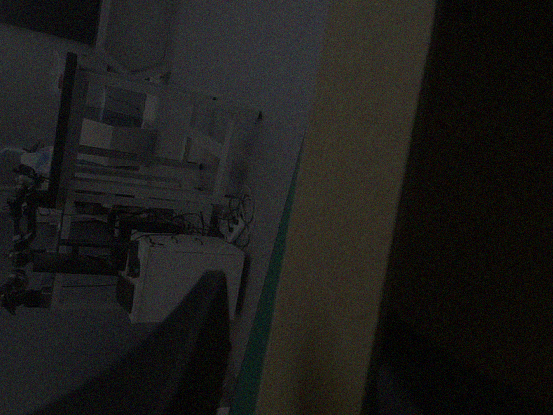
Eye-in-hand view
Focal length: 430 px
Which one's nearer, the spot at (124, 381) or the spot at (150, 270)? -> the spot at (124, 381)
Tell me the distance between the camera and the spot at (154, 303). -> 2416 mm
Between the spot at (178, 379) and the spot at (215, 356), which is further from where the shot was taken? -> the spot at (215, 356)
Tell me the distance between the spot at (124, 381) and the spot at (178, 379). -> 9 mm
